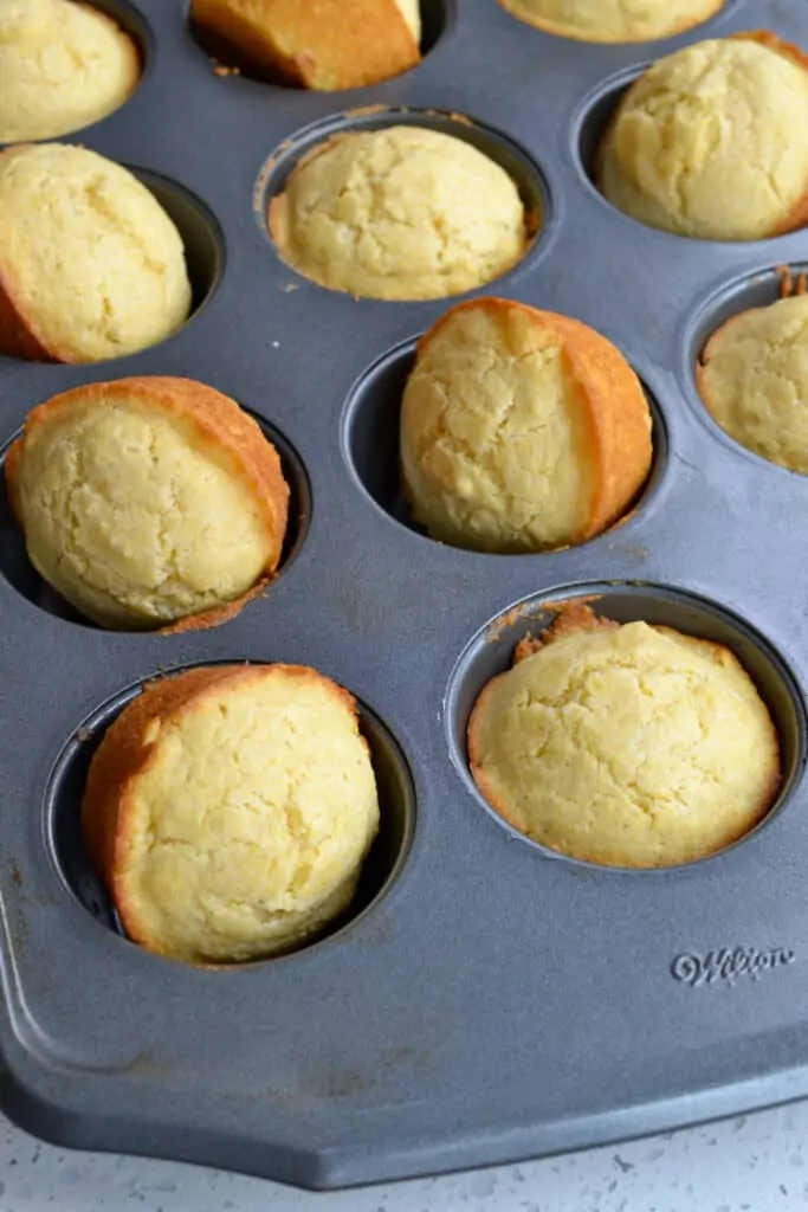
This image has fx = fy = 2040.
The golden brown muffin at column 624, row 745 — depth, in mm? 399 mm.
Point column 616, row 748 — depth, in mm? 398 mm.
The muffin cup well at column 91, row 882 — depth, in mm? 399 mm.
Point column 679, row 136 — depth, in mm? 494 mm.
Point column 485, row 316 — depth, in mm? 438 mm.
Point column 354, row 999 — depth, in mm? 367 mm.
